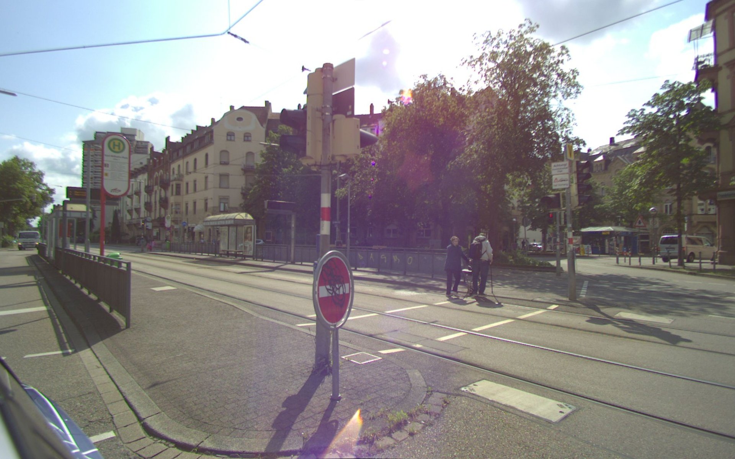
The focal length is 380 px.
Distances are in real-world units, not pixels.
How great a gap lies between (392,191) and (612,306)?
60.4 feet

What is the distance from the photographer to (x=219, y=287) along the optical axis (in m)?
11.6

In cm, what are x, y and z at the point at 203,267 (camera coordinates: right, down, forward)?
(-831, 204, 2007)

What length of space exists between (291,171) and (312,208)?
11035 millimetres

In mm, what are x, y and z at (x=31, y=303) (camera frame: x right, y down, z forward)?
(-7292, 1629, 8444)

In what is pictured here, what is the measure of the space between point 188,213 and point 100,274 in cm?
6073

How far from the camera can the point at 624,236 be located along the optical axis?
1713 inches

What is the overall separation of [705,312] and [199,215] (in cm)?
6138

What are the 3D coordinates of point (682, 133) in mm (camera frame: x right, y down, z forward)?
(19381, -5559, 23095)

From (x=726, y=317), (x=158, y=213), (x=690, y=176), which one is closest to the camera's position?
(x=726, y=317)

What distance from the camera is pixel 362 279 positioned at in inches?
530

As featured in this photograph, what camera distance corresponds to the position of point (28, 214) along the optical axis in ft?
244

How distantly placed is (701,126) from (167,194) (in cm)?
7729

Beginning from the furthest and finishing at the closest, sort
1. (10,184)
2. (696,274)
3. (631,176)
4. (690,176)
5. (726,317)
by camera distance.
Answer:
(10,184), (631,176), (690,176), (696,274), (726,317)

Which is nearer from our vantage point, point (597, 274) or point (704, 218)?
point (597, 274)

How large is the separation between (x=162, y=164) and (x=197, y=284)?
244 feet

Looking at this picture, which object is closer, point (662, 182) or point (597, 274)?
point (597, 274)

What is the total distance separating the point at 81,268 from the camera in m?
10.0

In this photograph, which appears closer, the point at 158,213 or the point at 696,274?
the point at 696,274

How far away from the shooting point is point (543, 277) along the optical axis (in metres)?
16.8

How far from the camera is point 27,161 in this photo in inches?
2977

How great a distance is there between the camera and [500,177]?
20.6 m

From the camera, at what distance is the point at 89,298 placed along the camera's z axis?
8.31 m
